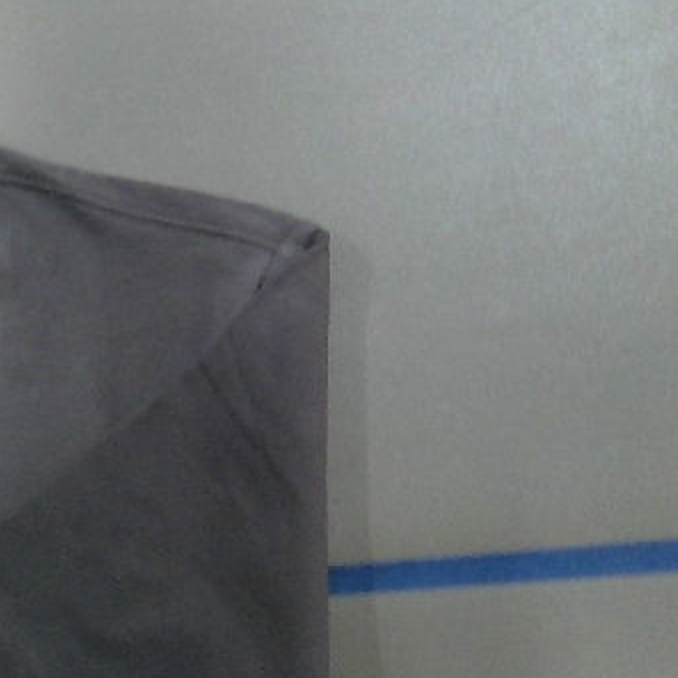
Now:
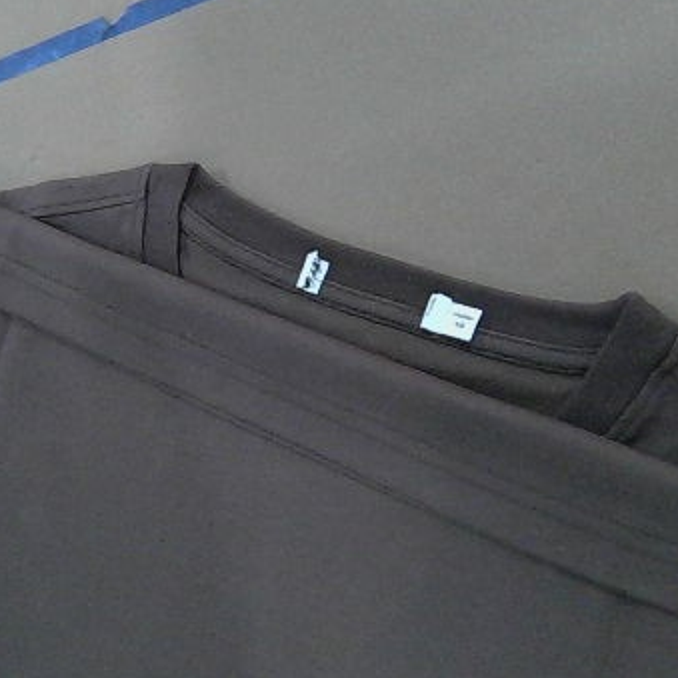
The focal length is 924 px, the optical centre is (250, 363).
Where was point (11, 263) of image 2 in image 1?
out of view
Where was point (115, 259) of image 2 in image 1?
out of view
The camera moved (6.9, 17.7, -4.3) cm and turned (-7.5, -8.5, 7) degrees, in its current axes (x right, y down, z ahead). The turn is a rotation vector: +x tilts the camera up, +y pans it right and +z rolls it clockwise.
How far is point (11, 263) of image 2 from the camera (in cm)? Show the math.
In image 1: out of view, so can't triangulate
Depth by eye: about 39.4 cm
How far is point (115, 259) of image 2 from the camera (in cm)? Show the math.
In image 1: out of view, so can't triangulate
Depth by eye: about 37.3 cm
